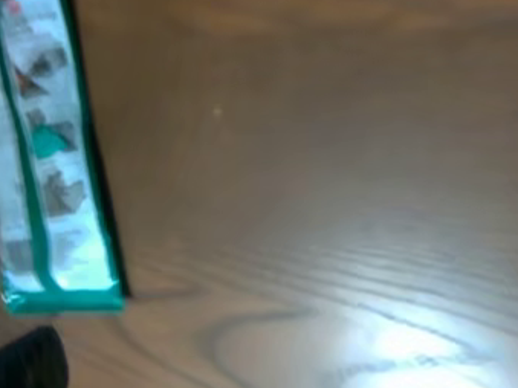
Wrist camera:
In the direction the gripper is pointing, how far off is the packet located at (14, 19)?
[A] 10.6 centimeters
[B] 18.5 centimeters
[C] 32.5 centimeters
[C] 32.5 centimeters
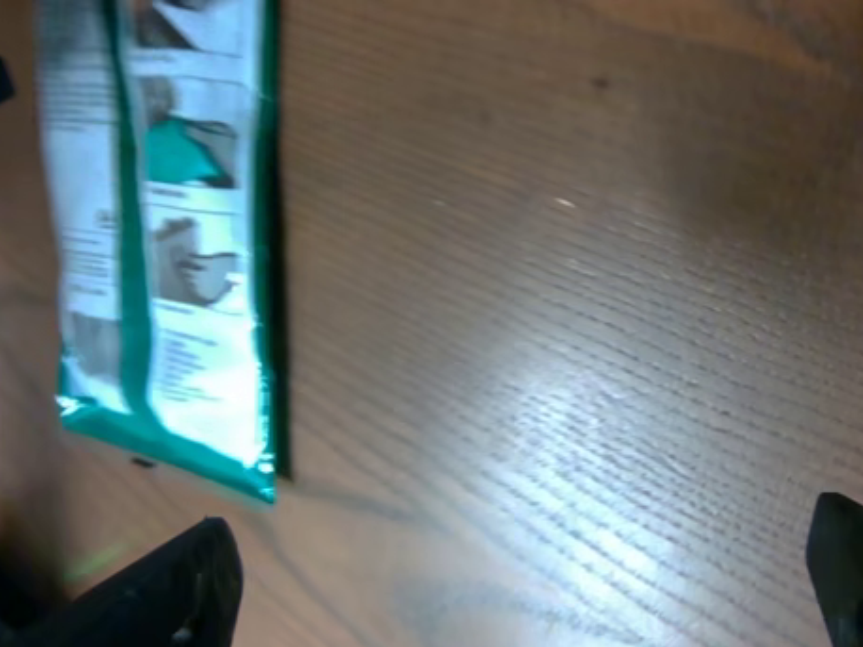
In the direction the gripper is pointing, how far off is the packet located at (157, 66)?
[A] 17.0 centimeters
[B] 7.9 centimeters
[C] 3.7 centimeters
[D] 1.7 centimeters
[A] 17.0 centimeters
